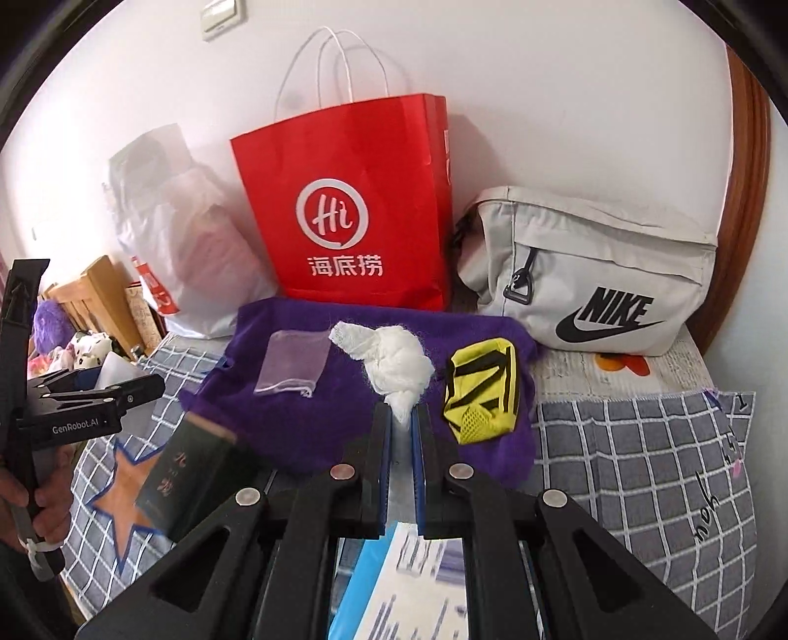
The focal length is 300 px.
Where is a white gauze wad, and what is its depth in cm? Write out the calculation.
Location: (400, 368)
Edge pixels: (367, 377), (416, 336)
Apparent size = √((416 - 367)² + (377 - 336)²) = 64 px
Physical size ≈ 2.8 cm
Depth = focal length × physical size / apparent size = 300 × 2.8 / 64 = 13.1 cm
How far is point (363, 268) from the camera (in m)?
0.34
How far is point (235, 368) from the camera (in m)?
0.32
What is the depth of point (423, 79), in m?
0.28
